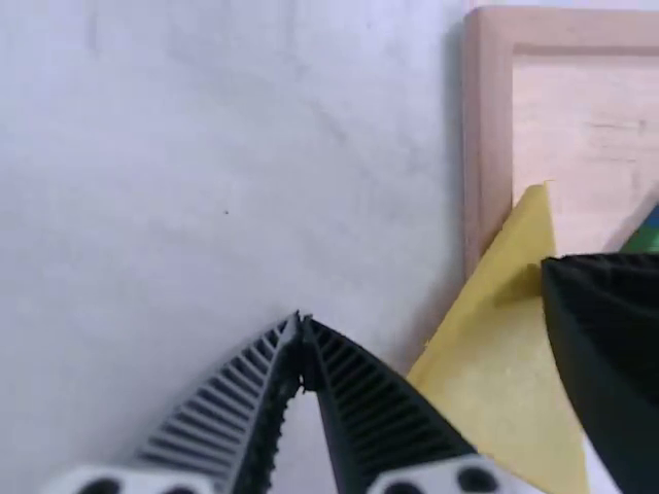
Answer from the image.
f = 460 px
How far does the surface at <127, 131> lie from the point of view of this shot? Answer: 11.1 centimetres
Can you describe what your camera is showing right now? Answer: My closed black gripper fingers are above a pale surface, with a light wooden tray, a yellow piece and a dark object on the right.
Camera distance of the surface at <246, 221>? Answer: 11.9 centimetres
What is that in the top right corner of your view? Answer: It's part of a light wooden tray with a raised rim.
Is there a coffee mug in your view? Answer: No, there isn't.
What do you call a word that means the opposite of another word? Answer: An antonym.
